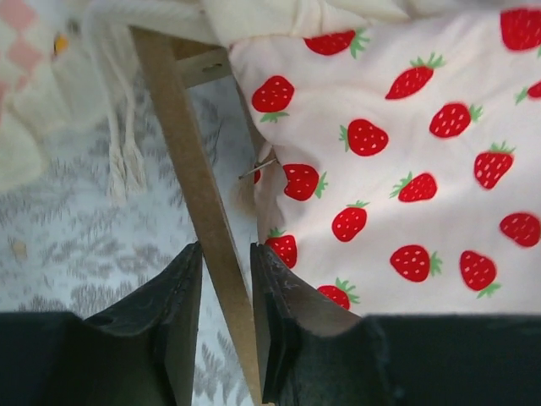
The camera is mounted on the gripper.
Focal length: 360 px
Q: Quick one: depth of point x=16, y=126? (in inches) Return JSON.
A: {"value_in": 9.9}
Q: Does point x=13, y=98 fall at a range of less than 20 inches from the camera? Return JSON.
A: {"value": true}
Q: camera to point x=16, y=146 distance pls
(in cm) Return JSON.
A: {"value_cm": 25.4}
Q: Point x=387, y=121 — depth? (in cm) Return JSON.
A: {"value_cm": 17.2}
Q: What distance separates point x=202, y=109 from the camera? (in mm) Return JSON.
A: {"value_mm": 272}
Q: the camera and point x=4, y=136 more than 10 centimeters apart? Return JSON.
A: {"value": true}
